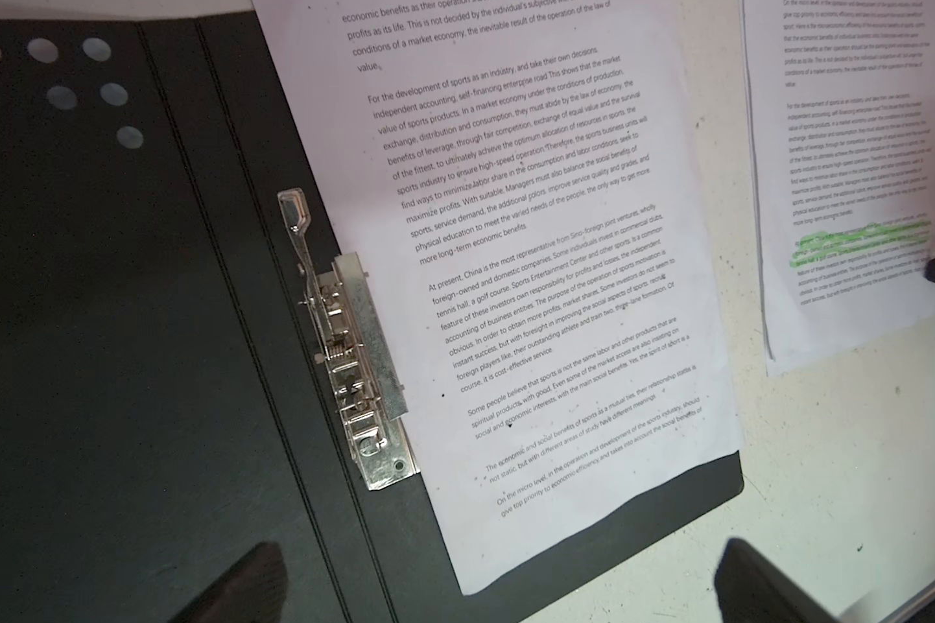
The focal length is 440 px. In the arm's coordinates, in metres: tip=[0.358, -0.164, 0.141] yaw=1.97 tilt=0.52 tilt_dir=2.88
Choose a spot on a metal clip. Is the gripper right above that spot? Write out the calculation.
Metal clip: pixel (353, 356)
Spot straight below the gripper: (402, 419)
Gap right in the picture ≈ -0.023 m
Gap up in the picture ≈ 0.031 m
Picture right, in the arm's axes = (cos(yaw), sin(yaw)) = (cos(1.97), sin(1.97)) = (-0.389, 0.921)
Picture up, in the arm's axes = (-sin(yaw), cos(yaw)) = (-0.921, -0.389)
Move = gap right × picture right + gap up × picture up = -0.023 × (-0.389, 0.921) + 0.031 × (-0.921, -0.389) = (-0.020, -0.033) m
Target = tip + move = (0.358, -0.164) + (-0.020, -0.033) = (0.338, -0.197) m
Length of the move = √((-0.020)² + (-0.033)²) = 0.039 m
Lined up (within 0.02 m)? 0.039 ≥ 0.02, so no
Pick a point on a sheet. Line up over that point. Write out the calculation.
Sheet: pixel (483, 69)
Spot straight below the gripper: (402, 419)
Gap right in the picture ≈ 0.042 m
Gap up in the picture ≈ 0.160 m
Picture right, in the arm's axes = (cos(yaw), sin(yaw)) = (cos(1.97), sin(1.97)) = (-0.389, 0.921)
Picture up, in the arm's axes = (-sin(yaw), cos(yaw)) = (-0.921, -0.389)
Move = gap right × picture right + gap up × picture up = 0.042 × (-0.389, 0.921) + 0.160 × (-0.921, -0.389) = (-0.164, -0.024) m
Target = tip + move = (0.358, -0.164) + (-0.164, -0.024) = (0.194, -0.188) m
Length of the move = √((-0.164)² + (-0.024)²) = 0.166 m
Lined up before moving (within 0.02 m)? 0.166 ≥ 0.02, so no
